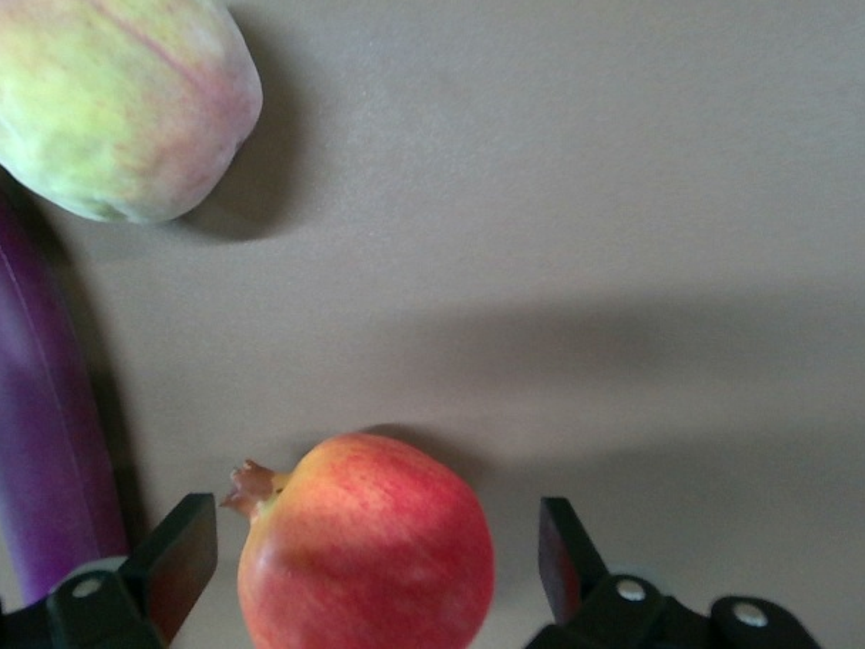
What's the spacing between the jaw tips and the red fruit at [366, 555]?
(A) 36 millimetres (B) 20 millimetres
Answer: B
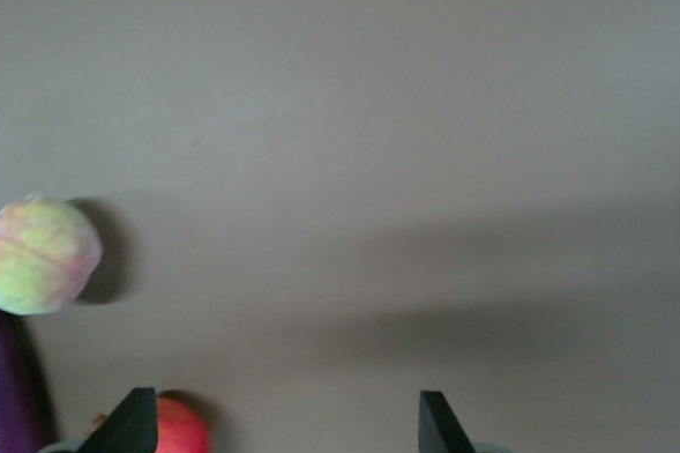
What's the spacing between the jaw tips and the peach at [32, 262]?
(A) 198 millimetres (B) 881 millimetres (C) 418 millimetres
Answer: A
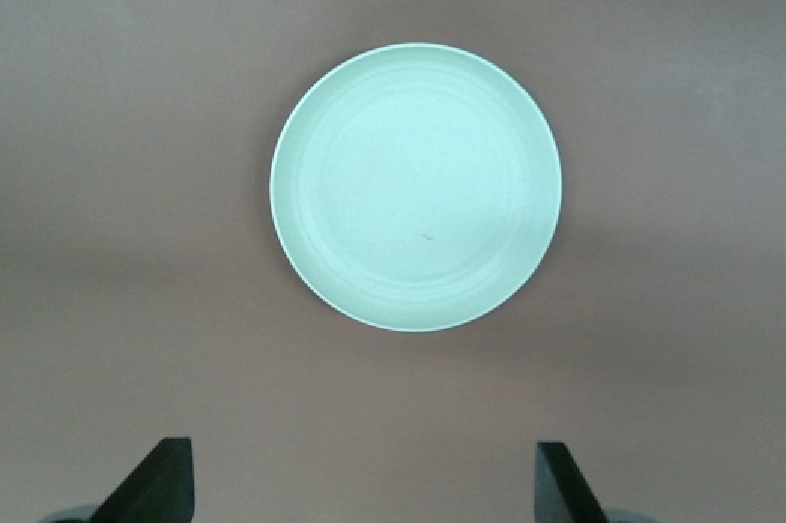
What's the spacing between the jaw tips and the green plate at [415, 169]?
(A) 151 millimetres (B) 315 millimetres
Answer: B
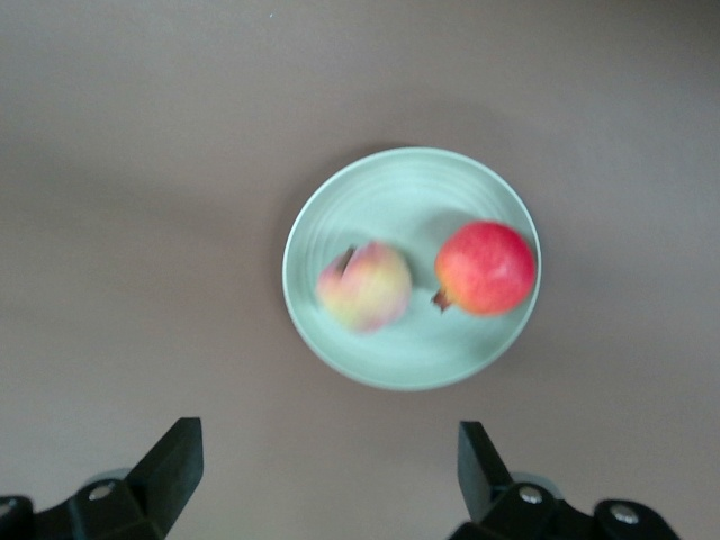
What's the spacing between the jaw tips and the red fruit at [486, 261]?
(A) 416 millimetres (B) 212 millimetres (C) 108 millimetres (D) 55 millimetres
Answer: B
